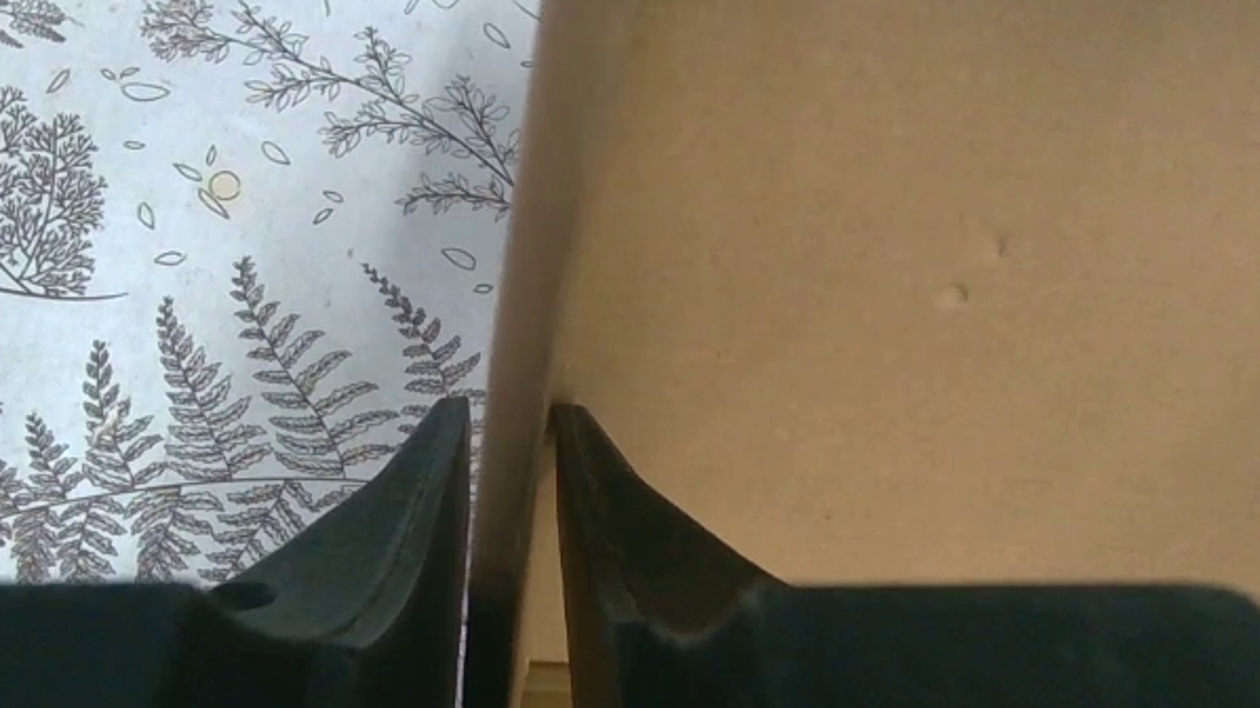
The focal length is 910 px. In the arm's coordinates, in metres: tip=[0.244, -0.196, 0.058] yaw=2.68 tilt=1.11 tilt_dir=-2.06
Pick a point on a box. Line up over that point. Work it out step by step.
Box: pixel (963, 279)
Going straight down, the gripper lands at: (506, 457)
Gap right in the picture: about 0.074 m
Gap up in the picture: about 0.024 m
Picture right, in the arm's axes = (cos(yaw), sin(yaw)) = (cos(2.68), sin(2.68)) = (-0.895, 0.445)
Picture up, in the arm's axes = (-sin(yaw), cos(yaw)) = (-0.445, -0.895)
Move = gap right * picture right + gap up * picture up = 0.074 * (-0.895, 0.445) + 0.024 * (-0.445, -0.895) = (-0.077, 0.011) m
New position = tip + move = (0.244, -0.196) + (-0.077, 0.011) = (0.167, -0.185) m
Length of the move = sqrt((-0.077)^2 + 0.011^2) = 0.078 m
Lined up before the move (within 0.02 m)? 0.078 >= 0.02, so no
